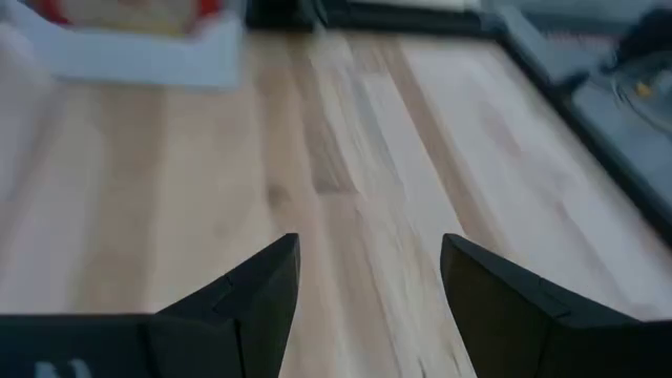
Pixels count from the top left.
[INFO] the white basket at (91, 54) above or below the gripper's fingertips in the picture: above
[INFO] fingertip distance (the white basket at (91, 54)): 35.6 cm
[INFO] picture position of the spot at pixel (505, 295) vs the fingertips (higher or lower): lower
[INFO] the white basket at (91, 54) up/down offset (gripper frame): 6.6 cm up
